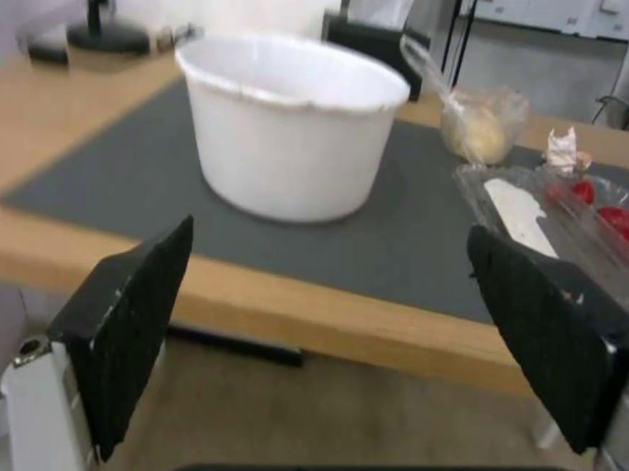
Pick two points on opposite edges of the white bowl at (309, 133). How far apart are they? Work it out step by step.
Physical size ≈ 17.5 cm
Endpoints: (192, 107), (382, 149)
Apparent size = √((382 - 192)² + (149 - 107)²) = 195 px
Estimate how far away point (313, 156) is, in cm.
29.3
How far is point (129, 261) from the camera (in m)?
0.092
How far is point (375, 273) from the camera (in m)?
0.298
